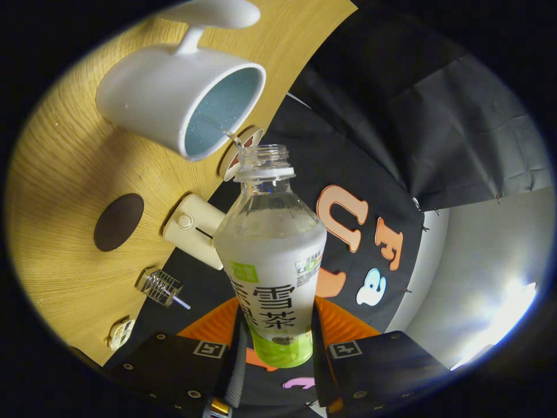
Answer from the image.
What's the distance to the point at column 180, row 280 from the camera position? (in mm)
Maybe 522 mm.
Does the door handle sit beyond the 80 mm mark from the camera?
I'd need a view that shows the door handle, and this one doesn't.
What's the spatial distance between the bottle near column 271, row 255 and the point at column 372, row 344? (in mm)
Approximately 70 mm.
